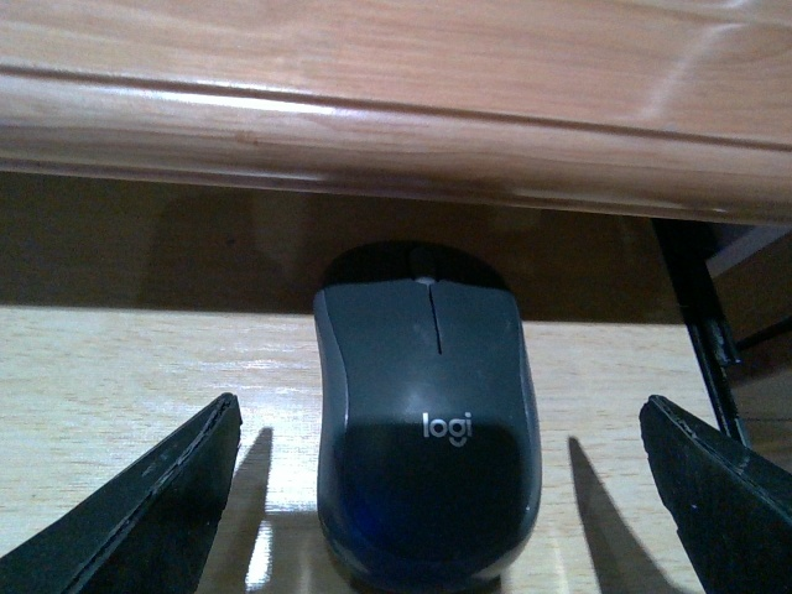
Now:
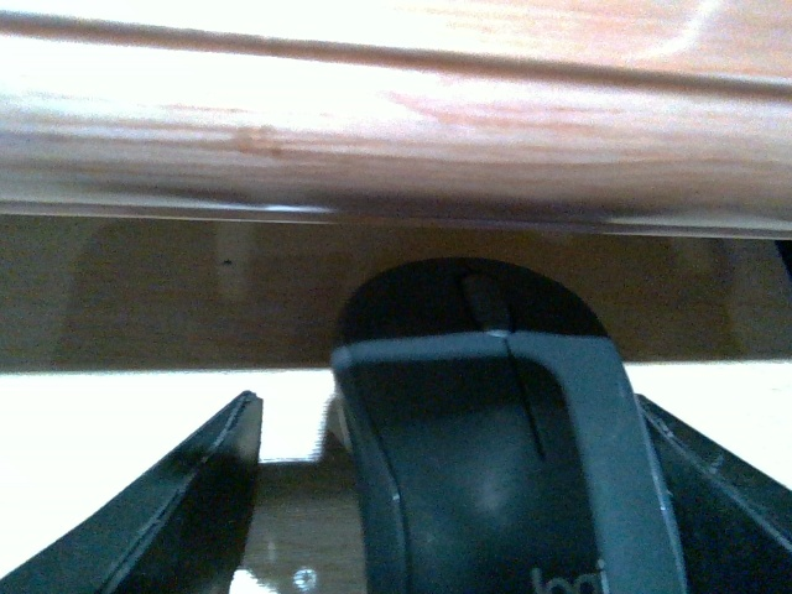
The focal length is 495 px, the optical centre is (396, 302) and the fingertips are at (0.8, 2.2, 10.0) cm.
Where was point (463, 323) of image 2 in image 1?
[403, 275]
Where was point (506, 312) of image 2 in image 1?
[434, 270]
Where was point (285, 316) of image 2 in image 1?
[290, 279]
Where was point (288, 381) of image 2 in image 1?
[290, 321]
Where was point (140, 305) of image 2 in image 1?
[197, 268]
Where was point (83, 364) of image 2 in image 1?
[157, 305]
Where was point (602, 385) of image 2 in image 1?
[494, 317]
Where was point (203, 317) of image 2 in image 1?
[238, 279]
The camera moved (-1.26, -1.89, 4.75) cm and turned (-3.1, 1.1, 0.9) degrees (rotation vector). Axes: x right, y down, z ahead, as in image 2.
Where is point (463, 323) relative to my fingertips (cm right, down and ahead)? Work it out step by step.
Match in image 1: (403, 275)
Lens distortion: small
With the camera's turn undone = (403, 275) rotated by (3.1, -1.1, -0.9) degrees = (393, 248)
Parallax in y = 248 - 323 = -75 px
Pixels from centre = 248 - 302 = -54 px
Depth = (focal length × move down - pixels from centre × move ahead) / parallax = (495 × (-1.89) - (-54) × 4.75) / (-75) = (-935.55 - (-256.5)) / (-75) = -679.05 / (-75) = 9.1 cm
Right of the camera = (x - centre x) × depth / focal length = (463 - 396) × 9.1 / 495 = 1.2 cm
Down from the camera = (y - centre y) × depth / focal length = (323 - 302) × 9.1 / 495 = 0.4 cm
Offset = (right, down, depth) - fingertips = (1.2, 0.4, 9.1) - (0.8, 2.2, 10.0) = (0.4, -1.8, -0.9) cm
Would the fingertips close on that exact spot? no
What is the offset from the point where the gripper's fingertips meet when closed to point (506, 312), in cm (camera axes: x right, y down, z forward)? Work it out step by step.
Match in image 1: (434, 270)
Lens distortion: small
With the camera's turn undone = (434, 270) rotated by (3.1, -1.1, -0.9) degrees = (424, 243)
Parallax in x = 424 - 506 = -82 px
Pixels from centre = 424 - 396 = 28 px
Depth = (focal length × move right - pixels from centre × move ahead) / parallax = (495 × (-1.26) - 28 × 4.75) / (-82) = (-623.7 - 133) / (-82) = -756.7 / (-82) = 9.2 cm
Right of the camera = (x - centre x) × depth / focal length = (506 - 396) × 9.2 / 495 = 2.0 cm
Down from the camera = (y - centre y) × depth / focal length = (312 - 302) × 9.2 / 495 = 0.2 cm
Offset = (right, down, depth) - fingertips = (2.0, 0.2, 9.2) - (0.8, 2.2, 10.0) = (1.2, -2.0, -0.8) cm
Would the fingertips close on that exact spot? no
